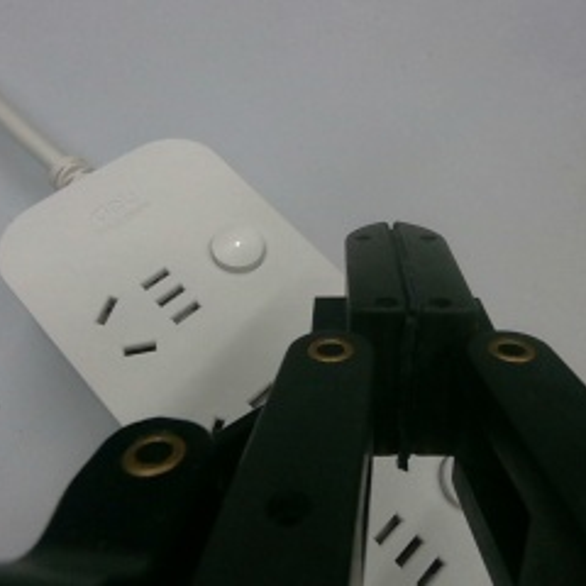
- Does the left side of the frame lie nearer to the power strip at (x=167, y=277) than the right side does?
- Yes
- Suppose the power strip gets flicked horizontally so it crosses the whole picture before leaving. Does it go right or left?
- Right
